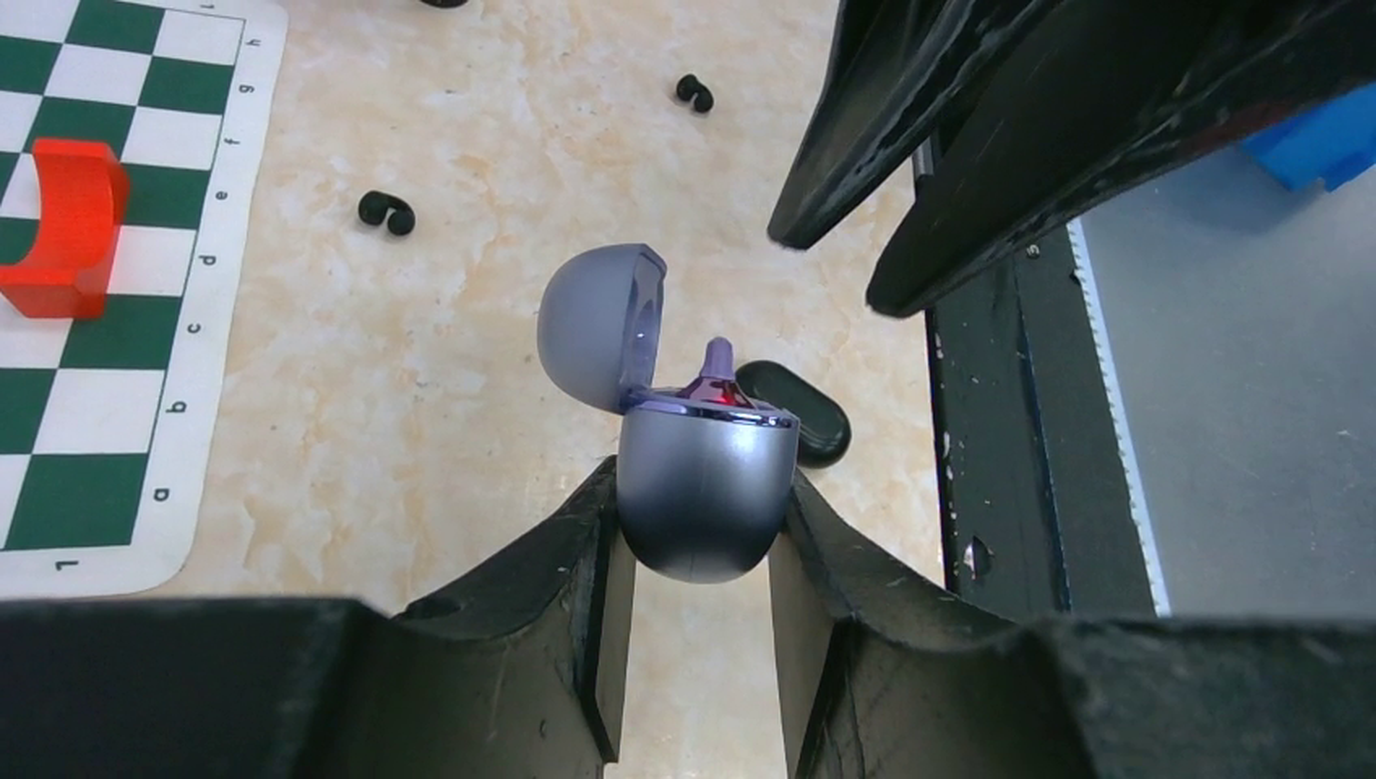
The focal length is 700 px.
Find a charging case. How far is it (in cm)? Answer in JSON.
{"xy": [709, 442], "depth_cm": 9.6}
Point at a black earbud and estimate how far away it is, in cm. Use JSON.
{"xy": [375, 203], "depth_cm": 34.5}
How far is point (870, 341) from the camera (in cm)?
40.7
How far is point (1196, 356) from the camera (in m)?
0.474
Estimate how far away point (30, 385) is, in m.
0.273
